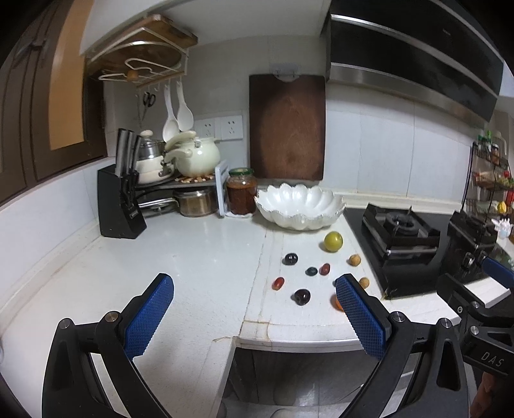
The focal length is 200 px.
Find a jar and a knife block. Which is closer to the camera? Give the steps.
Jar: pixel (241, 183), depth ≈ 61.4 cm
Knife block: pixel (120, 215), depth ≈ 49.3 cm
Depths: 49.3 < 61.4
Answer: knife block
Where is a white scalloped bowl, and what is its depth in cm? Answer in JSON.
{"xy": [298, 208], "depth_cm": 68.3}
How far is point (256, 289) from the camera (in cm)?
35.7
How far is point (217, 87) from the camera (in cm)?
61.9
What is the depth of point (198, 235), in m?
0.553
